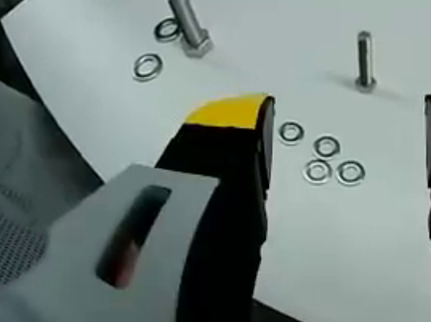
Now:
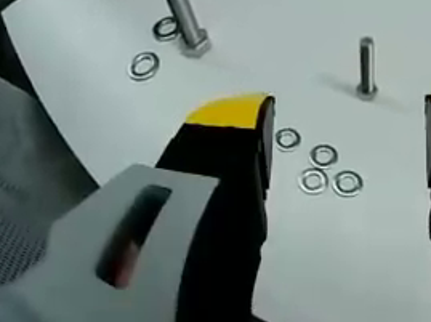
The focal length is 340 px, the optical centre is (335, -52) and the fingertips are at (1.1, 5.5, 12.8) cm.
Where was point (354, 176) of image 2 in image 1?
[356, 166]
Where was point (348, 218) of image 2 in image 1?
[351, 208]
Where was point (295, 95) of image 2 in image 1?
[297, 90]
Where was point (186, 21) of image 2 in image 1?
[188, 22]
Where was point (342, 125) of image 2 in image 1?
[343, 118]
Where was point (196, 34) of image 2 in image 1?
[198, 34]
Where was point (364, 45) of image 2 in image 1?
[362, 39]
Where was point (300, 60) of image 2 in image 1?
[299, 57]
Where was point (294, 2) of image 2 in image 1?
[291, 0]
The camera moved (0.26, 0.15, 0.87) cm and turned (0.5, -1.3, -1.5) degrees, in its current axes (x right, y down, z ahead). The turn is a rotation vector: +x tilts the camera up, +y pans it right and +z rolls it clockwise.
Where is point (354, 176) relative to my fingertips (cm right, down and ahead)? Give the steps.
In image 1: (356, 166)
Lens distortion: too large to triangulate
Depth ≈ 18.7 cm
Right of the camera ≈ 1.2 cm
Down from the camera ≈ 15.1 cm
Offset = (right, down, depth) − fingertips = (1.2, 15.1, 18.7) − (1.1, 5.5, 12.8) = (0.1, 9.6, 5.9) cm
Between the fingers? no
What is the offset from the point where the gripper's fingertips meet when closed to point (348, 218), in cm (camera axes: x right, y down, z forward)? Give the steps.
In image 1: (351, 208)
Lens distortion: too large to triangulate
Depth ≈ 15.9 cm
Right of the camera ≈ 0.8 cm
Down from the camera ≈ 16.6 cm
Offset = (right, down, depth) − fingertips = (0.8, 16.6, 15.9) − (1.1, 5.5, 12.8) = (-0.3, 11.1, 3.1) cm
Between the fingers? no
